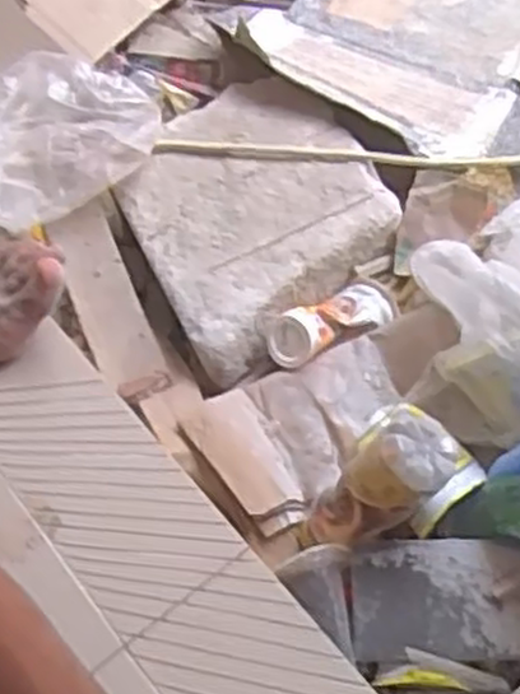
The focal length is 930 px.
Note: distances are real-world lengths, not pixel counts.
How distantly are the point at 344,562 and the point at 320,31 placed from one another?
52.8 cm

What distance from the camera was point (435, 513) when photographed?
0.637 m

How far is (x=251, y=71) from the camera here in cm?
87.2

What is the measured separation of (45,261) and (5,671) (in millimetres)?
337

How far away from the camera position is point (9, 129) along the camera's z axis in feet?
2.831

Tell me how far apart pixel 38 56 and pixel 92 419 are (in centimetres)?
38.9

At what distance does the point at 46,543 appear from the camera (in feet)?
2.059

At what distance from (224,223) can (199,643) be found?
34.1cm

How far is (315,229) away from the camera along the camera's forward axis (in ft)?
2.443

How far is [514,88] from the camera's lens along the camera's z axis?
0.835 m

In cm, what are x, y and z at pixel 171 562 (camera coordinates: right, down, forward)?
(-5.9, 14.2, 61.4)

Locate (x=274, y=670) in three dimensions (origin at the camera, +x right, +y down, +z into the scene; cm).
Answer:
(0.9, 19.9, 57.0)

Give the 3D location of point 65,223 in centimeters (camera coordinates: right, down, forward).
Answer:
(-16.6, -10.5, 79.6)

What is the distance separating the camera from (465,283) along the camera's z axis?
0.650 m

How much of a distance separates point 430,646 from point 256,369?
0.840 feet

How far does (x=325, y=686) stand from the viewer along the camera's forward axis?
56.1cm

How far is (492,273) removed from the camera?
2.076 feet

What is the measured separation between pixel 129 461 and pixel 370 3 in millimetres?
556
